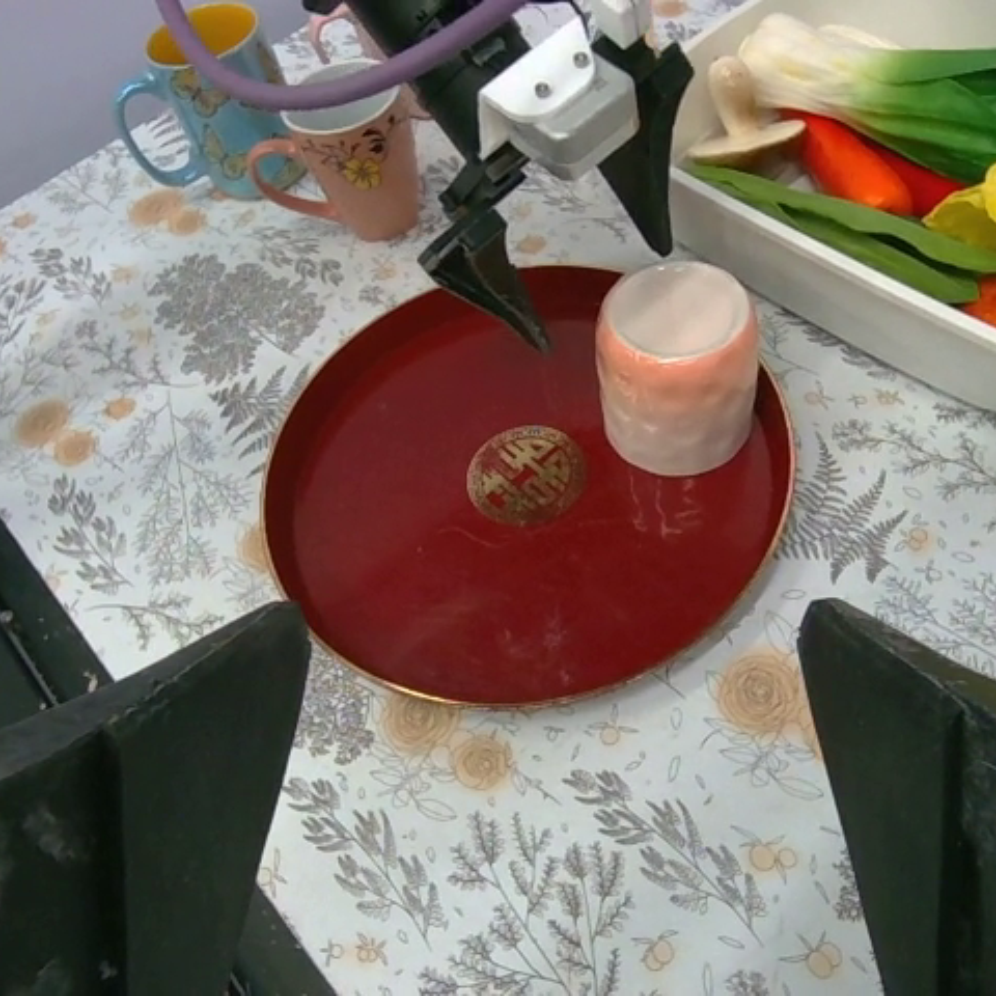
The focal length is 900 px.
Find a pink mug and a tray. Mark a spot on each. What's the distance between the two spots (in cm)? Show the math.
Pink mug: pixel (351, 140), depth ≈ 57.4 cm
Tray: pixel (503, 569), depth ≈ 49.4 cm
Gap across the image ≈ 28.9 cm
Depth gap = 57.4 - 49.4 = 8.0 cm
Straight-line distance = √(gap across the image² + depth gap²) = √(28.9² + 8.0²) = 30.0 cm
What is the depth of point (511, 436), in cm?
54.3
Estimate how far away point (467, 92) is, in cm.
40.0
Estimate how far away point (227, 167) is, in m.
0.68
